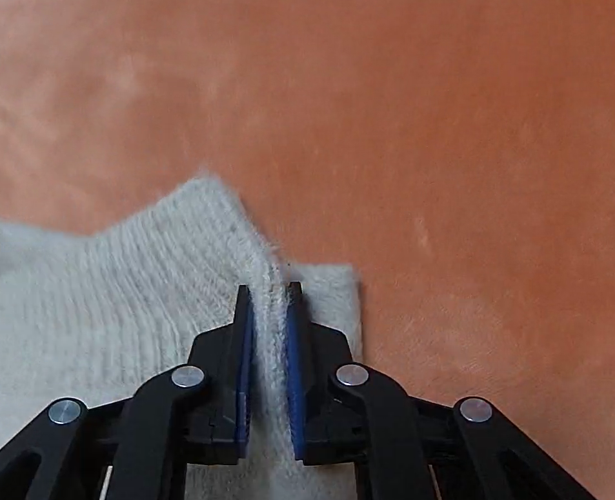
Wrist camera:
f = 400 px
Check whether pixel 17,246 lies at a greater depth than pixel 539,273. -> Yes
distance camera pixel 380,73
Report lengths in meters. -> Approximately 0.165 m.
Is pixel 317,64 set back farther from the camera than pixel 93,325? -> Yes
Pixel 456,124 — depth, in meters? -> 0.146 m.
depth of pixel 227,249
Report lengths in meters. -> It's roughly 0.135 m from the lens.
